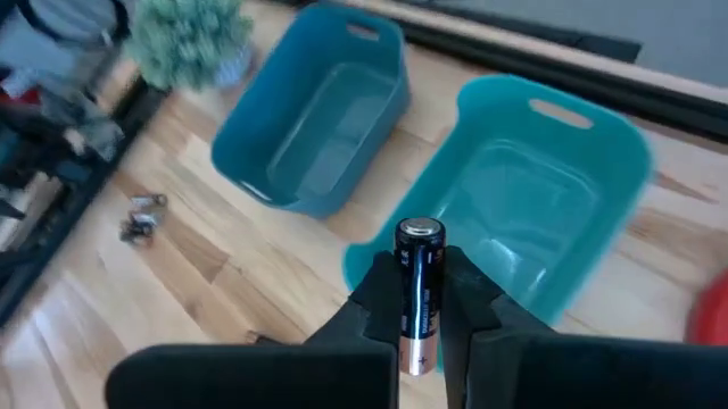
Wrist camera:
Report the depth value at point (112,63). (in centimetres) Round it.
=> 66 cm
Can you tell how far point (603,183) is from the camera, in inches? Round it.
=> 11 in
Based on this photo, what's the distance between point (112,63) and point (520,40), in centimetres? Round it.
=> 69 cm
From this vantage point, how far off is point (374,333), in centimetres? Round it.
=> 6 cm
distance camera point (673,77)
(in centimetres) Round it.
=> 30 cm
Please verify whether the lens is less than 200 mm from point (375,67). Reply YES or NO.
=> NO
